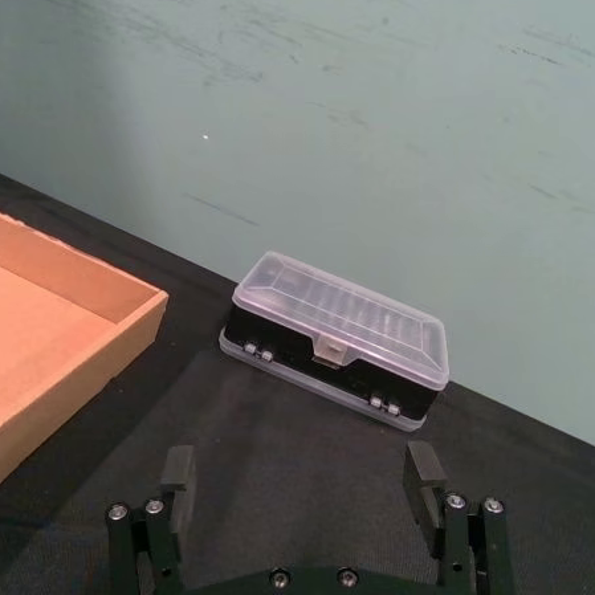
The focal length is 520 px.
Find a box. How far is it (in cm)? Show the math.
Location: (313, 329)
Opposite edges: (233, 294), (445, 385)
Apparent span = √((445 - 233)² + (385 - 294)²) = 231 px
Actual span ≈ 15.1 cm
Distance from the camera = focal length · actual span / apparent span = 520 · 15.1 / 231 = 34.0 cm
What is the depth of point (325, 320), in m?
0.359
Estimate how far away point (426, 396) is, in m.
0.346
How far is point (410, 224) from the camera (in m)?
0.663
